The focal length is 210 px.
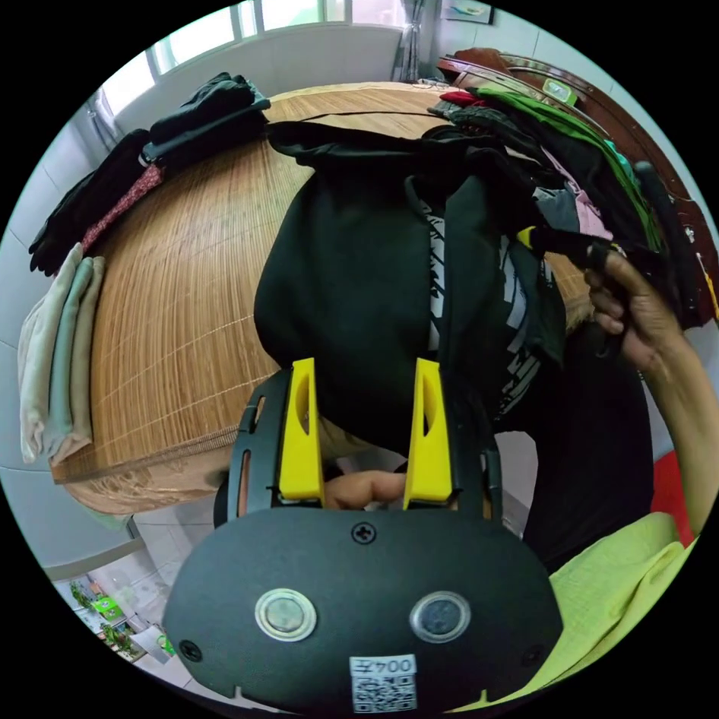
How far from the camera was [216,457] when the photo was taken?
0.640ft

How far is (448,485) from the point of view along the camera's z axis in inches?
2.40

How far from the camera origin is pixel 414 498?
0.198 feet

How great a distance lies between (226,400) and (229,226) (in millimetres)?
272

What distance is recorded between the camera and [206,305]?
0.746 ft

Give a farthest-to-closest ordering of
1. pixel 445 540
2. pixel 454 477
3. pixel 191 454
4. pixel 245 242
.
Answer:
pixel 245 242
pixel 191 454
pixel 454 477
pixel 445 540

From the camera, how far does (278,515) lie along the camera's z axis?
0.155 ft

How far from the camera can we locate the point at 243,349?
0.213 m

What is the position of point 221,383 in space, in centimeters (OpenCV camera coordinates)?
(-14.9, 2.5, 20.3)

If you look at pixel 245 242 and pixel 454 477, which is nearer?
pixel 454 477

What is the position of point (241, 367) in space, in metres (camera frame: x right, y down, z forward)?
(-0.126, 0.008, 0.208)

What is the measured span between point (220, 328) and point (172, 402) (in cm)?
11.0

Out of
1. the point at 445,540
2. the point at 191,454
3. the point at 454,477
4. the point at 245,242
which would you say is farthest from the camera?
the point at 245,242

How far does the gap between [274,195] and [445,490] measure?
42.8 centimetres

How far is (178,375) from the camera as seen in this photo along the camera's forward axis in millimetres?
204

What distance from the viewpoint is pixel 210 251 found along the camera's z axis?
0.252 m

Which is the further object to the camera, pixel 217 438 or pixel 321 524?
pixel 217 438

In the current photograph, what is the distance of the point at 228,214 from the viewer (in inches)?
10.84

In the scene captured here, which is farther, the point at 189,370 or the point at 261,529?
the point at 189,370

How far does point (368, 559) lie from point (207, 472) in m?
0.269

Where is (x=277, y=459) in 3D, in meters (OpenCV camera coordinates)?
(-0.030, 0.036, 0.069)

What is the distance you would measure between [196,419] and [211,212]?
0.358 m

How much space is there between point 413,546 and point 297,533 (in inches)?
1.21
